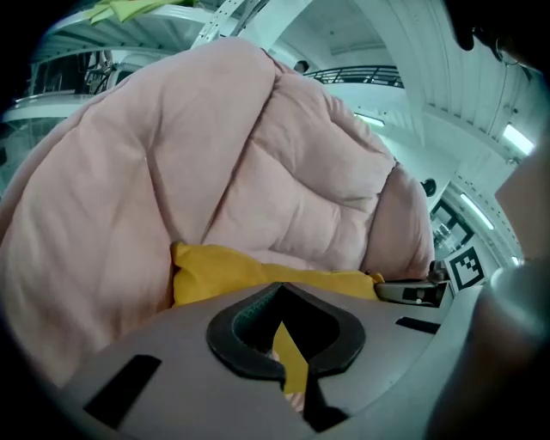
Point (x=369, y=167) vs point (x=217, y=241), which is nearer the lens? point (x=217, y=241)
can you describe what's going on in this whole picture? a big puffy pink padded item fills most of the view, with some yellow fabric along its bottom edge. in front is a grey gripper-like part with a black v-shaped piece. behind it all is a bright indoor space with a white ceiling, strip lights and a black and white square marker on the right.
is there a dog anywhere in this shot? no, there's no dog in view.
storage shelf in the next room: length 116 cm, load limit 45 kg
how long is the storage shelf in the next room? 116 cm
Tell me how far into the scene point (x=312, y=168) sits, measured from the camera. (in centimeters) 22.7
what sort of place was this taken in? it's a bright indoor space with a high white ceiling and strip lights, kind of like a workshop or warehouse.
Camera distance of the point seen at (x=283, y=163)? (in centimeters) 21.7
